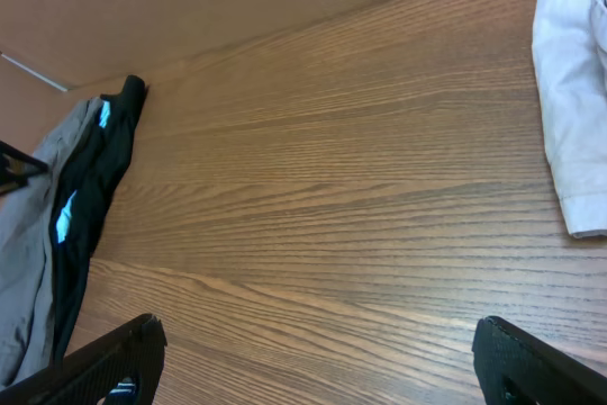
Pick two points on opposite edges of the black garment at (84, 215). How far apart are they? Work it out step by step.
Actual span ≈ 7.9 cm
Opposite edges: (54, 205), (102, 222)
Span in the image = √((102 - 54)² + (222 - 205)²) = 51 px
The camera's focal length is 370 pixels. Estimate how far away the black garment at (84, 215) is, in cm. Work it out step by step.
Distance = focal length · actual span / span in the image = 370 · 7.9 / 51 = 57.3 cm
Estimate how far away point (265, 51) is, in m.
0.551
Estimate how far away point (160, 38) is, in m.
0.623
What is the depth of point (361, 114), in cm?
41.6
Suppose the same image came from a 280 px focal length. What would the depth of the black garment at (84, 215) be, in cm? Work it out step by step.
Distance = focal length · actual span / span in the image = 280 · 7.9 / 51 = 43.4 cm
